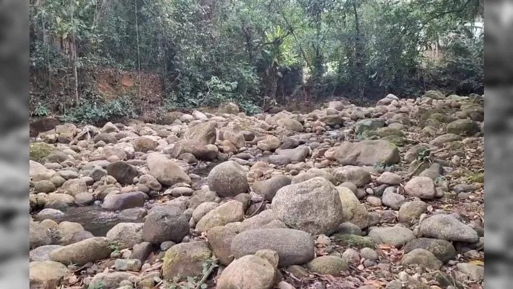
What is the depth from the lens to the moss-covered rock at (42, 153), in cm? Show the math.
Edges: (29, 149), (55, 149)
True size across the line of sight ~ 25.5 cm
Apparent size = 55 - 29 = 26 px
Focal length ~ 390 px
Distance = focal length * true size / apparent size = 390 * 25.5 / 26 = 382.5 cm
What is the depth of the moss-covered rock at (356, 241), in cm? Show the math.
Edges: (332, 238), (375, 244)
True size across the line of sight ~ 19.7 cm
Apparent size = sqrt((375 - 332)**2 + (244 - 238)**2) = 43 px
Distance = focal length * true size / apparent size = 390 * 19.7 / 43 = 178.7 cm
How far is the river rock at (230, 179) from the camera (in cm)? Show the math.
Edges: (207, 180), (247, 180)
True size across the line of sight ~ 27.9 cm
Apparent size = 247 - 207 = 40 px
Distance = focal length * true size / apparent size = 390 * 27.9 / 40 = 272.0 cm
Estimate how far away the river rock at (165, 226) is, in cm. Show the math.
Edges: (142, 228), (189, 228)
True size across the line of sight ~ 23.5 cm
Apparent size = 189 - 142 = 47 px
Distance = focal length * true size / apparent size = 390 * 23.5 / 47 = 195.0 cm
